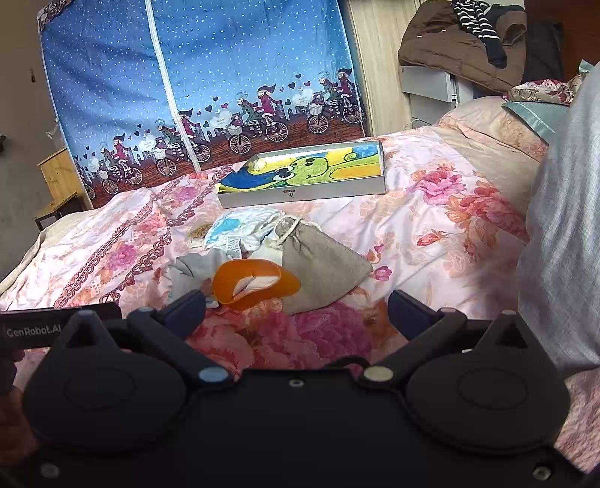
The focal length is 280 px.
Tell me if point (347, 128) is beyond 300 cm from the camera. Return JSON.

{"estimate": false}

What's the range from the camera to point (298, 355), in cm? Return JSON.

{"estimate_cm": 19.0}

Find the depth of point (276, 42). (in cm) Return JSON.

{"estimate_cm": 102.7}

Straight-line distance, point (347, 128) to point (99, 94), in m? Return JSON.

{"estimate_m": 1.260}

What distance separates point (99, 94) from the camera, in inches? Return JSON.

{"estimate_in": 37.7}

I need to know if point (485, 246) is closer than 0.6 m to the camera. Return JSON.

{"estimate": true}

